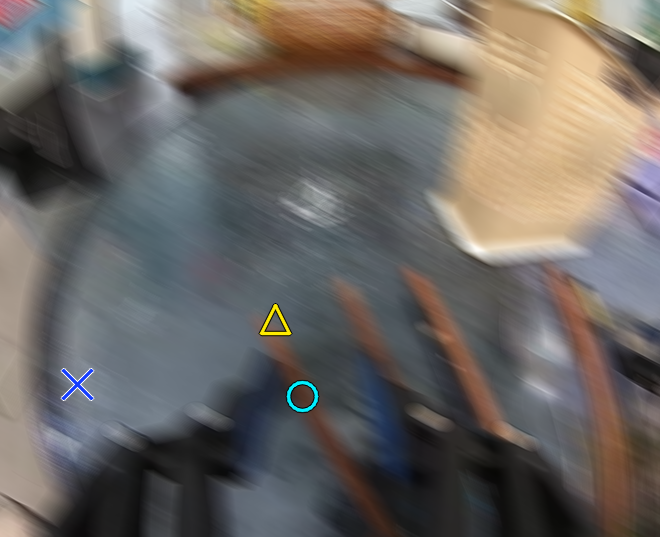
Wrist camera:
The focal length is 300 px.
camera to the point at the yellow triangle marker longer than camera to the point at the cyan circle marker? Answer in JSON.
{"answer": true}
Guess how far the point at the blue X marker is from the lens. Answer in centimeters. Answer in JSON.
{"answer_cm": 10.9}
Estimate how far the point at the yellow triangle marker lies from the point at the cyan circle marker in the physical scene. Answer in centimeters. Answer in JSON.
{"answer_cm": 4.1}
